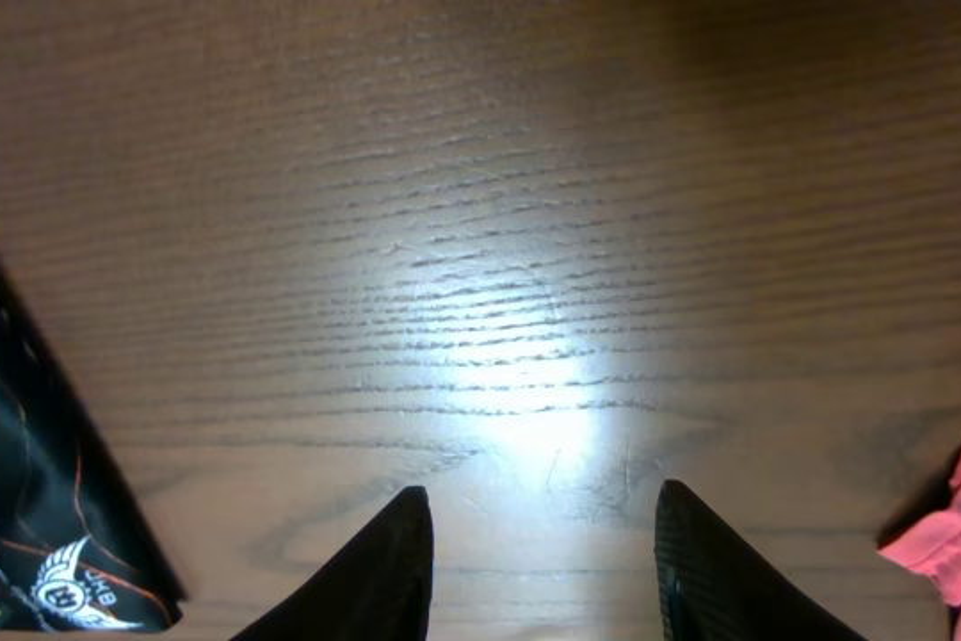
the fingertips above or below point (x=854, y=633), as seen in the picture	Above
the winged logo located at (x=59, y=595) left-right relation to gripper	Left
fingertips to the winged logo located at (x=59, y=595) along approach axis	0.095 m
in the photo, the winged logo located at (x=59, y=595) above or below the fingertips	Below
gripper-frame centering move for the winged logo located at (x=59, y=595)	Left by 0.200 m and down by 0.133 m
